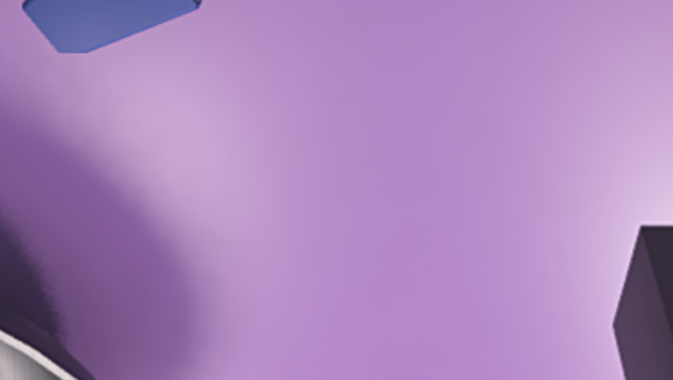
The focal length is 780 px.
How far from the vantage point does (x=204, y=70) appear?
191 mm

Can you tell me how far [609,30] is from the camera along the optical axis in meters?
0.173

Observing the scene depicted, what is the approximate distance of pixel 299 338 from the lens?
0.853 feet

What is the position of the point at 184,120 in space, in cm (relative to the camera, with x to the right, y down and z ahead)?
(-3.8, -1.8, 20.2)

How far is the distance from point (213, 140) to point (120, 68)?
0.095ft

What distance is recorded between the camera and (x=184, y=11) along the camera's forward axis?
173mm

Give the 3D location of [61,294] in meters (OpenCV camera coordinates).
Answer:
(-0.084, 0.032, 0.253)

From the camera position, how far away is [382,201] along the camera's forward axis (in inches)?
8.49

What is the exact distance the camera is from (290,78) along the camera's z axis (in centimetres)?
19.1

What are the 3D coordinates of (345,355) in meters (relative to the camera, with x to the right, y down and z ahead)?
(0.003, 0.055, 0.264)

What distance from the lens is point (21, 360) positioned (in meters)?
0.271

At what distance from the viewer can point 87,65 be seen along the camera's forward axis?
19.3cm

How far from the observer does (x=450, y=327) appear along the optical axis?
0.251 metres
